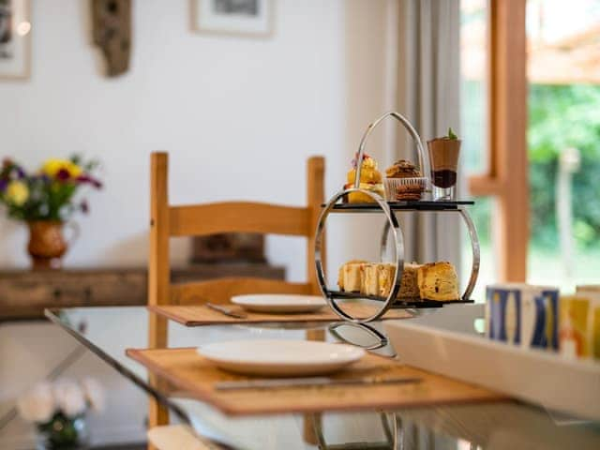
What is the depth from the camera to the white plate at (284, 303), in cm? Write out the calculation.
Opposite edges: (230, 301), (326, 302)
True span parallel to the image plane ≈ 18.0 cm
Apparent span = sqrt((326 - 230)^2 + (302 - 301)^2) = 96 px
Focal length ≈ 910 px
Depth = focal length * true span / apparent span = 910 * 18.0 / 96 = 170.6 cm
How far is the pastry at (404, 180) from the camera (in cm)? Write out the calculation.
Opposite edges: (403, 159), (403, 200)
True span parallel to the image plane ≈ 6.1 cm
Apparent span = 200 - 159 = 41 px
Depth = focal length * true span / apparent span = 910 * 6.1 / 41 = 135.4 cm
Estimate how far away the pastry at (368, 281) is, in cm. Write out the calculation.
Opposite edges: (370, 263), (369, 295)
True span parallel to the image plane ≈ 4.8 cm
Apparent span = sqrt((370 - 369)^2 + (295 - 263)^2) = 32 px
Depth = focal length * true span / apparent span = 910 * 4.8 / 32 = 136.5 cm
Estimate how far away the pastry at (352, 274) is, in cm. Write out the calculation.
Opposite edges: (352, 260), (352, 292)
True span parallel to the image plane ≈ 5.1 cm
Apparent span = 292 - 260 = 32 px
Depth = focal length * true span / apparent span = 910 * 5.1 / 32 = 145.0 cm
